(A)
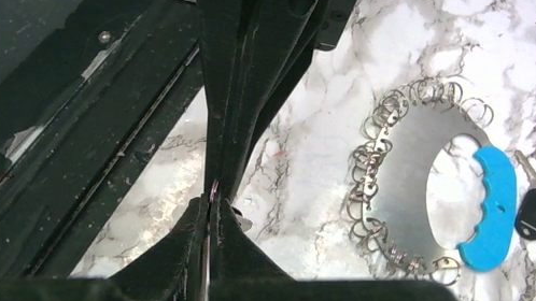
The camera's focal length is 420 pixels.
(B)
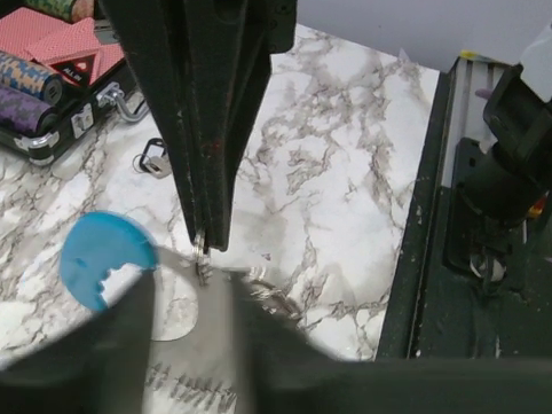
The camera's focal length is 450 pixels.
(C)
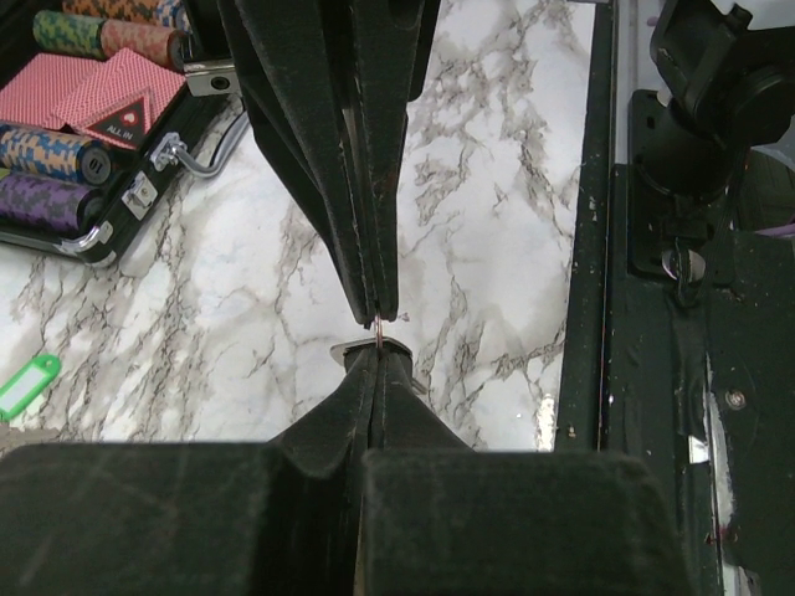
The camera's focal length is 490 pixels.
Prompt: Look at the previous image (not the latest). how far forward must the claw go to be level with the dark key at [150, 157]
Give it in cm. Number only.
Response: 25.5

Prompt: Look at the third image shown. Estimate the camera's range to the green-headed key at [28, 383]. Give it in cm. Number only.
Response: 31.4

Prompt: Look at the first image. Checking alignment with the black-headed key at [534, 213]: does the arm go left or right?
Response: right

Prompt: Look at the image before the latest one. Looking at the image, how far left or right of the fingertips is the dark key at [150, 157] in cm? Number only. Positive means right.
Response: -5.4

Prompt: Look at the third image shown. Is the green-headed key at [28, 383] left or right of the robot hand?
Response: left

